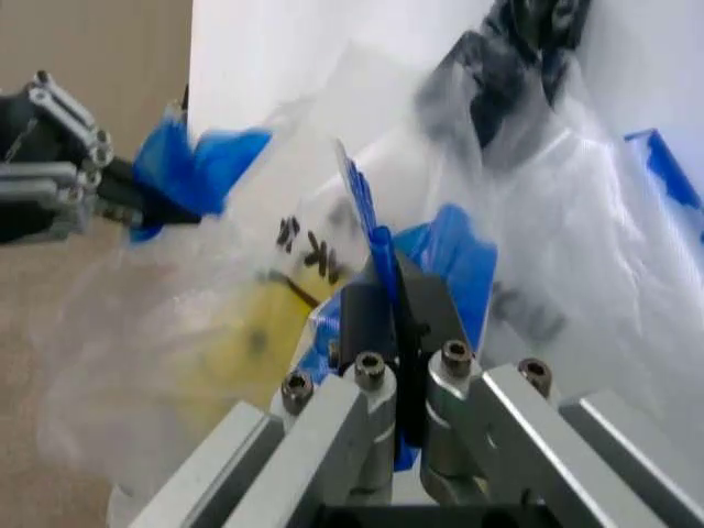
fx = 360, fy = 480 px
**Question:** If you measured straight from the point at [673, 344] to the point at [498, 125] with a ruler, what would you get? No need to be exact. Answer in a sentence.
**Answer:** The real-world distance between the point at [673, 344] and the point at [498, 125] is approximately 0.12 m.

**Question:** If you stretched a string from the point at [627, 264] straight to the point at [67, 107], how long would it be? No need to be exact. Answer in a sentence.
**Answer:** The distance of the point at [627, 264] from the point at [67, 107] is about 0.35 m.

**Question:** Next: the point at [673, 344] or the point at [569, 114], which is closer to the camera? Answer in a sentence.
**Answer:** Of the point at [673, 344] and the point at [569, 114], the camera is closer to the point at [673, 344].

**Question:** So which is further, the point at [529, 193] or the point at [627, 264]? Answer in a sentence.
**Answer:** In this photo, of the point at [529, 193] and the point at [627, 264], the more distant one is the point at [529, 193].

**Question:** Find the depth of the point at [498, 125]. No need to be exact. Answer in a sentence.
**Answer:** The distance from the camera to the point at [498, 125] comes out to 0.22 m.

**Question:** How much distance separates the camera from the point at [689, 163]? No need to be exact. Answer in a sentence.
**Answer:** The camera is separated from the point at [689, 163] by 0.18 m.

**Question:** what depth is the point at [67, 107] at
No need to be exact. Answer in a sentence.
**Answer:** As far as I can tell, the point at [67, 107] is 0.24 m from the camera.

